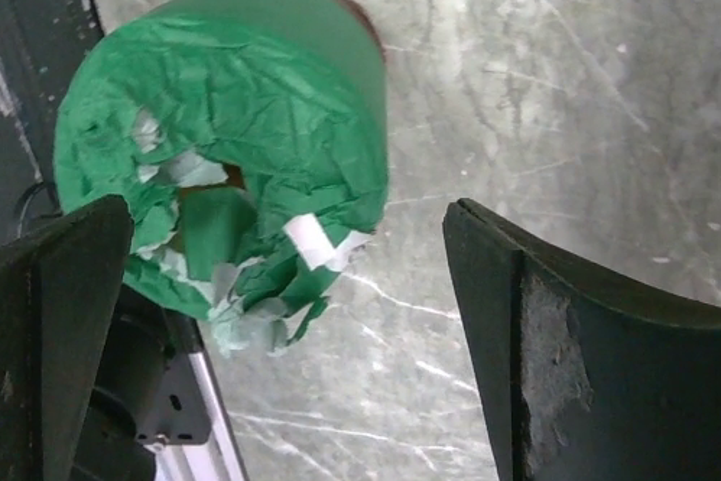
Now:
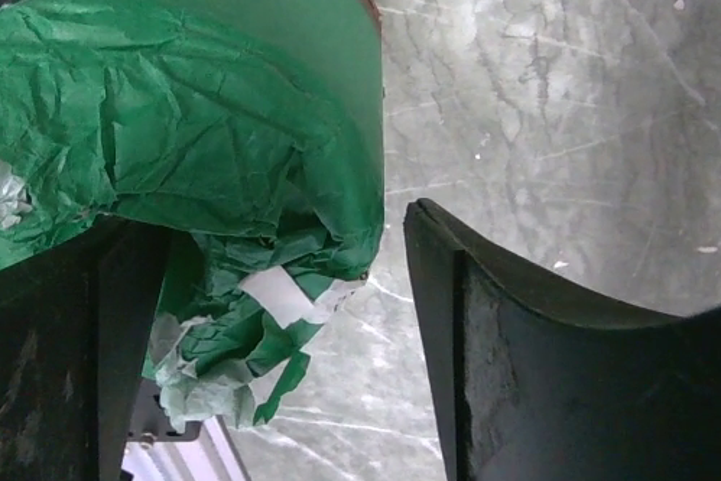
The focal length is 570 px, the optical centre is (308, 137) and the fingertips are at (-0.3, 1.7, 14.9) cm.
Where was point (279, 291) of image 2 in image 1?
[311, 236]
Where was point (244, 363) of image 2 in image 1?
[280, 299]
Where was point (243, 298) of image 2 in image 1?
[285, 241]
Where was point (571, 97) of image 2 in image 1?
[539, 123]
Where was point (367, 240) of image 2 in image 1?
[376, 199]
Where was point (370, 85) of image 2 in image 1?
[378, 97]
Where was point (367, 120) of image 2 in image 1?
[377, 116]
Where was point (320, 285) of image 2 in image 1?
[340, 234]
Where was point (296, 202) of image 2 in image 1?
[327, 163]
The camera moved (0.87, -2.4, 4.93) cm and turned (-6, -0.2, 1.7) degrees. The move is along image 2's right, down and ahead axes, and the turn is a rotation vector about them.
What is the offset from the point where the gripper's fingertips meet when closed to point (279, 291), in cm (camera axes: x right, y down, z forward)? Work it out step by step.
Same point in image 1: (311, 236)
Lens distortion: small
With the camera's turn undone = (311, 236) rotated by (6, 0.2, -1.7) degrees = (315, 175)
Parallax in y = 175 - 291 = -116 px
Pixels from centre = 175 - 137 = 38 px
Depth = (focal length · move down - pixels from centre · move ahead) / parallax = (570 · (-2.4) - 38 · 4.93) / (-116) = (-1368 - 187.34) / (-116) = -1555.34 / (-116) = 13.4 cm
Right of the camera = (x - centre x) · depth / focal length = (279 - 308) · 13.4 / 570 = -0.7 cm
Down from the camera = (y - centre y) · depth / focal length = (291 - 137) · 13.4 / 570 = 3.6 cm
Offset = (right, down, depth) - fingertips = (-0.7, 3.6, 13.4) - (-0.3, 1.7, 14.9) = (-0.4, 1.9, -1.5) cm
Between the fingers? yes
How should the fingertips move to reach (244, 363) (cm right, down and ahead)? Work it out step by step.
Same point in image 1: (280, 299)
Lens distortion: small
With the camera's turn undone = (280, 299) rotated by (6, 0.2, -1.7) degrees = (286, 237)
Parallax in y = 237 - 363 = -126 px
Pixels from centre = 237 - 137 = 100 px
Depth = (focal length · move down - pixels from centre · move ahead) / parallax = (570 · (-2.4) - 100 · 4.93) / (-126) = (-1368 - 493) / (-126) = -1861 / (-126) = 14.8 cm
Right of the camera = (x - centre x) · depth / focal length = (244 - 308) · 14.8 / 570 = -1.7 cm
Down from the camera = (y - centre y) · depth / focal length = (363 - 137) · 14.8 / 570 = 5.9 cm
Offset = (right, down, depth) - fingertips = (-1.7, 5.9, 14.8) - (-0.3, 1.7, 14.9) = (-1.4, 4.2, -0.1) cm
Between the fingers? no
